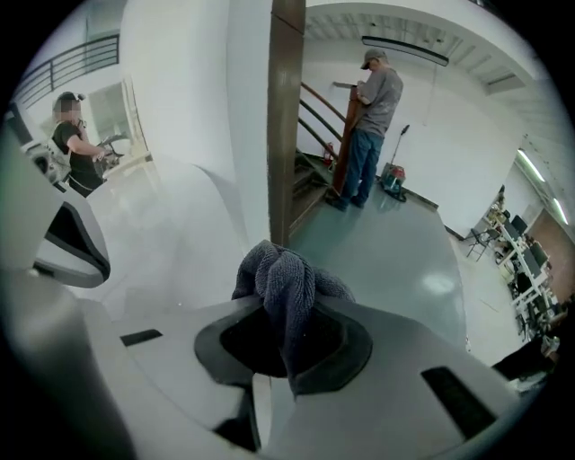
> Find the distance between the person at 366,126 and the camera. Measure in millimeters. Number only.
936
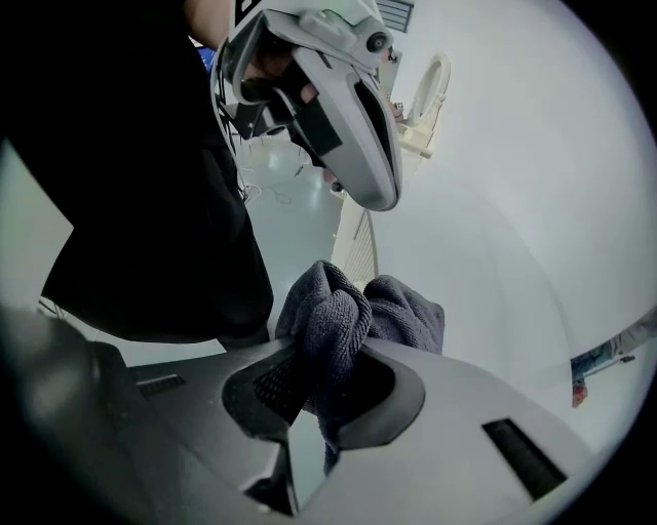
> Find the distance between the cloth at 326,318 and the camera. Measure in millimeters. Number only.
85
